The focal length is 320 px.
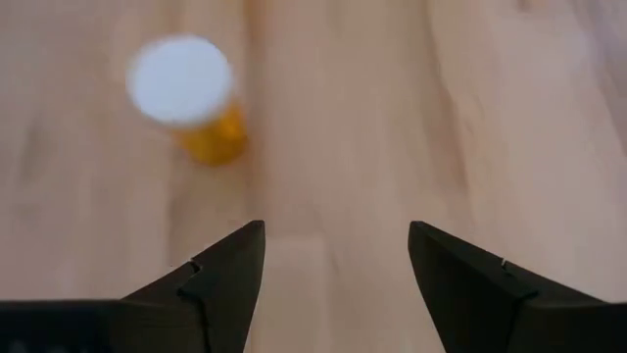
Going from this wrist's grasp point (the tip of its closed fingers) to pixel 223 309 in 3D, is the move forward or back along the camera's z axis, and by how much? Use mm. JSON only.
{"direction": "back", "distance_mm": 40}

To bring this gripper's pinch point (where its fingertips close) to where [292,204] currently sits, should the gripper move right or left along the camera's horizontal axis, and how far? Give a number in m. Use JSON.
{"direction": "left", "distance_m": 0.021}

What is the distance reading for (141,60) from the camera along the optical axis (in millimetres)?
135

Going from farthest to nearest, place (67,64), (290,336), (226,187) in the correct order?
1. (67,64)
2. (226,187)
3. (290,336)

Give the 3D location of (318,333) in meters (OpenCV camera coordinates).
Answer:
(0.004, 0.081, 0.167)

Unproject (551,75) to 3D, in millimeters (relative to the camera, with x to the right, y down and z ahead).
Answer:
(167, -72, 220)

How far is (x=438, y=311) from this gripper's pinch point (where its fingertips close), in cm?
3.7

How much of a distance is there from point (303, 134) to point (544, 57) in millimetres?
181

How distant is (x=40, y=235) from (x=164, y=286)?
0.167m

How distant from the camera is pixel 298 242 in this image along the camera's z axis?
181 mm

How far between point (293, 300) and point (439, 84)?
16.6 centimetres

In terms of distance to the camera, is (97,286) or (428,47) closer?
(97,286)

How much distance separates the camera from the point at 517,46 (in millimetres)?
226

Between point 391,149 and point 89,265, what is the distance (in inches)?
7.30

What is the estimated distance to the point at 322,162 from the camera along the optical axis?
195 mm

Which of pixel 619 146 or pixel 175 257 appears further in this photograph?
pixel 619 146

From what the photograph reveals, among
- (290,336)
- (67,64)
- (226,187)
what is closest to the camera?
(290,336)

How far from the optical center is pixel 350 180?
0.192 m

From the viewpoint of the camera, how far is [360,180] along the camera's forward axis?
7.58 inches

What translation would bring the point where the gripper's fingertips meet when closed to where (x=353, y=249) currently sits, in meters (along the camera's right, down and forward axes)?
(0.013, 0.021, 0.071)

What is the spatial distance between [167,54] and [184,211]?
8.7 cm

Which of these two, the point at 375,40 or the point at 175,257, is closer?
the point at 175,257

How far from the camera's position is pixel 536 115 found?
8.27 inches

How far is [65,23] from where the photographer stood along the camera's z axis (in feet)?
0.717

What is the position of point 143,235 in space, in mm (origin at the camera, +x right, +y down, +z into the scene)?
(-94, 32, 179)

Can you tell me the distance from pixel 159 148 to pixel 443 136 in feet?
0.582

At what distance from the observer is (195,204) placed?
18.5 centimetres
